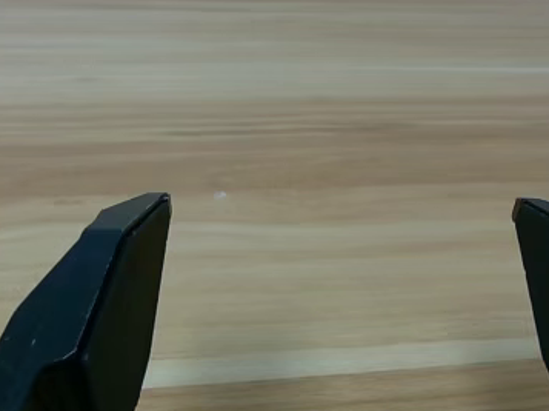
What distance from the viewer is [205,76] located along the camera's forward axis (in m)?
0.290

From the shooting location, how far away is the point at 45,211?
22.2 cm

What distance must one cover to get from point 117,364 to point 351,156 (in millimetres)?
176

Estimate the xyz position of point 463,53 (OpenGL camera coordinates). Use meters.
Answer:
(0.102, 0.082, -0.322)

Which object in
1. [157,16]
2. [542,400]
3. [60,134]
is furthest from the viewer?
[157,16]

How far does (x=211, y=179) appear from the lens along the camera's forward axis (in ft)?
0.787

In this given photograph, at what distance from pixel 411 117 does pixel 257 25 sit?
0.345 ft

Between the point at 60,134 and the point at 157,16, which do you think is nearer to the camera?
the point at 60,134

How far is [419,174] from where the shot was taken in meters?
0.249

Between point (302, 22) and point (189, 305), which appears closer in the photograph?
point (189, 305)

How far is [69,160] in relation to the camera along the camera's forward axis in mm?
243

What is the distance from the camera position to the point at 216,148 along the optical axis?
0.831ft

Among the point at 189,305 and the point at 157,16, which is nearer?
the point at 189,305

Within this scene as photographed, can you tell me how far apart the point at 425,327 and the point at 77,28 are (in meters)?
0.233

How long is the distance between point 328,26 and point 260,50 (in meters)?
0.047

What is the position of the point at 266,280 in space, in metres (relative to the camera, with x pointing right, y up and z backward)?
(-0.002, -0.025, -0.206)

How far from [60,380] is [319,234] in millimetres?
149

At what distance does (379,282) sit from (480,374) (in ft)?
0.145

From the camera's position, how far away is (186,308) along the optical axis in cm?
19.7

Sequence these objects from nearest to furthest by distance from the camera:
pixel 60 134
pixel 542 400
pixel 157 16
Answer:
pixel 542 400, pixel 60 134, pixel 157 16

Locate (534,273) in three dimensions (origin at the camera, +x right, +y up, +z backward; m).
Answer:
(0.052, -0.014, -0.120)

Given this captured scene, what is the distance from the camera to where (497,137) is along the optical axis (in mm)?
270

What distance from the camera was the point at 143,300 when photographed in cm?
11.1
